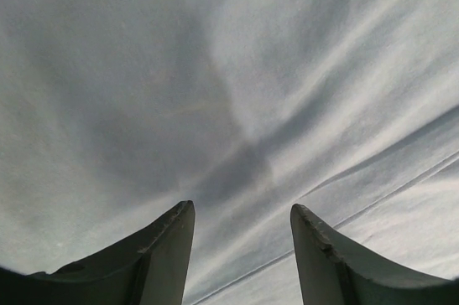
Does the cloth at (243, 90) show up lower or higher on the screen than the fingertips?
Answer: The cloth at (243, 90) is higher in the picture.
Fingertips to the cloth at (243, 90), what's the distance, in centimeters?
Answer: 5.4 cm away.
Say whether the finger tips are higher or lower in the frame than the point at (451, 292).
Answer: The finger tips are higher in the frame.
